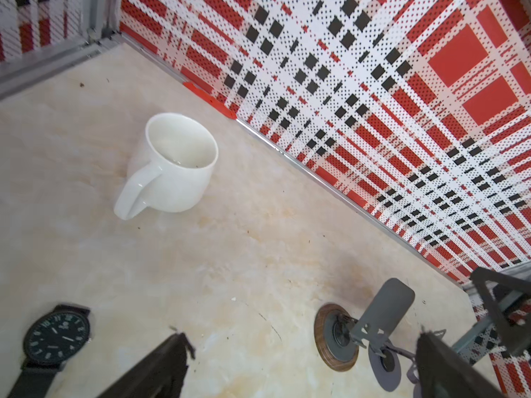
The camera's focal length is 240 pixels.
Counting only the direction the gripper points, the white mug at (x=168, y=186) is ahead of the jaw tips by 19.6 centimeters.
The white mug lies to the gripper's left.
The lateral shift required before the jaws line up with the black wristwatch is 20.5 centimeters left.
The black wristwatch has a depth from the camera of 20.3 centimeters.
